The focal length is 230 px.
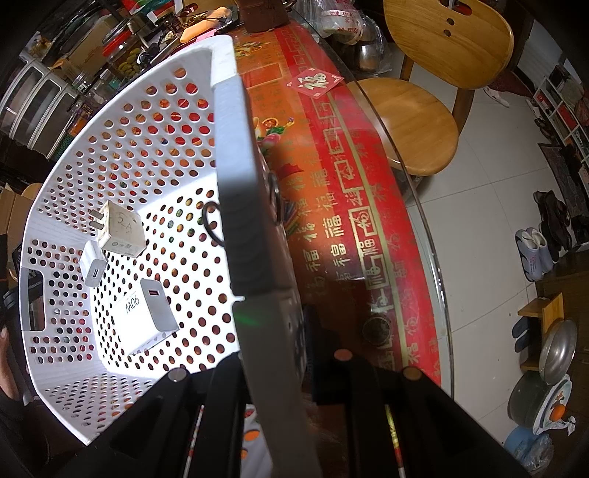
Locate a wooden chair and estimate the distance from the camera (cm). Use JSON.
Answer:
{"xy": [423, 110], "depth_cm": 56.3}

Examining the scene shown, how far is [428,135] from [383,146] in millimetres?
570

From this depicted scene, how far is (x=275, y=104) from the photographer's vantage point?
21.5 cm

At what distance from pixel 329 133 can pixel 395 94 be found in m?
0.68

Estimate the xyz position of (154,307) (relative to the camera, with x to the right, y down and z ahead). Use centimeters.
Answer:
(-11.4, 4.5, 16.1)

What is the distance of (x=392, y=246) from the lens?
0.534 ft

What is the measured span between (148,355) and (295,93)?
323mm

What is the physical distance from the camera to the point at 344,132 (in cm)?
19.0

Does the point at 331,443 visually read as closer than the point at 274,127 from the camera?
Yes

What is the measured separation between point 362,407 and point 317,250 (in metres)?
0.13

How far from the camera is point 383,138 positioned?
0.18 metres

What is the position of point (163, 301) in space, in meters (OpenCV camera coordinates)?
(-0.113, 0.043, 0.176)

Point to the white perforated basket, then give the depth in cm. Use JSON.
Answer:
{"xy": [147, 154], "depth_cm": 15.3}

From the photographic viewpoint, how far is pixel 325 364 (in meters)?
0.08

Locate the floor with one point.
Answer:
(485, 343)

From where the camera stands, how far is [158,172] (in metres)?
0.17

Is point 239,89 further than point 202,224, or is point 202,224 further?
point 202,224

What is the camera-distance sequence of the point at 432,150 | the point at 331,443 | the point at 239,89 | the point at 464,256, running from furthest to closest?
1. the point at 464,256
2. the point at 432,150
3. the point at 331,443
4. the point at 239,89

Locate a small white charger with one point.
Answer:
(94,268)

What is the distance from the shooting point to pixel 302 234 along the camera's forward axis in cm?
18.0

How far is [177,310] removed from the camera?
0.18 metres
